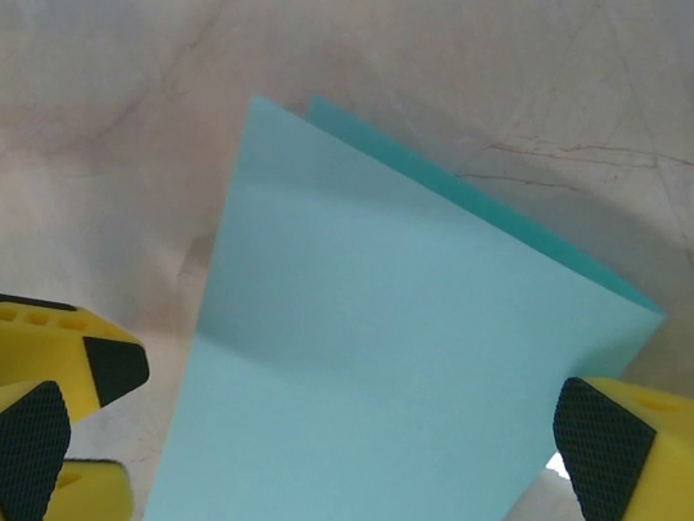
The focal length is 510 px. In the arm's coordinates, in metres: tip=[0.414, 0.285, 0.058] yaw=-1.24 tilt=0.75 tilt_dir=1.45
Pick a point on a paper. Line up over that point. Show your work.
Paper: at (390, 345)
Spot straight below the gripper: (398, 350)
Gap right in the image: about -0.003 m
Gap up in the image: about 0.001 m
Image right, in the arm's axes = (cos(yaw), sin(yaw)) = (cos(-1.24), sin(-1.24)) = (0.325, -0.946)
Image up, in the arm's axes = (-sin(yaw), cos(yaw)) = (0.946, 0.325)
Move = gap right * image right + gap up * image up = -0.003 * (0.325, -0.946) + 0.001 * (0.946, 0.325) = (0.000, 0.003) m
Target = tip + move = (0.414, 0.285) + (0.000, 0.003) = (0.414, 0.288) m
Length of the move = sqrt(0.000^2 + 0.003^2) = 0.003 m
Lined up already (within 0.02 m)? 0.003 < 0.02, so yes
